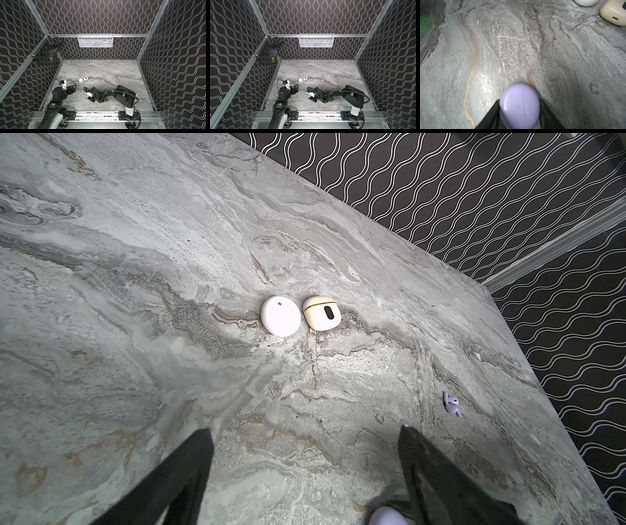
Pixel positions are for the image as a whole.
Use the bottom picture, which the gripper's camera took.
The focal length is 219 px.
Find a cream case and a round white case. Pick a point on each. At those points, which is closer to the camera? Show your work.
Cream case: at (322, 313), depth ≈ 28.5 cm
Round white case: at (280, 316), depth ≈ 25.4 cm
Depths: 25.4 < 28.5
Closer: round white case
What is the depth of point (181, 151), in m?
0.33
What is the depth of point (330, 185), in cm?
54.4
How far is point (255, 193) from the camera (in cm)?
37.3
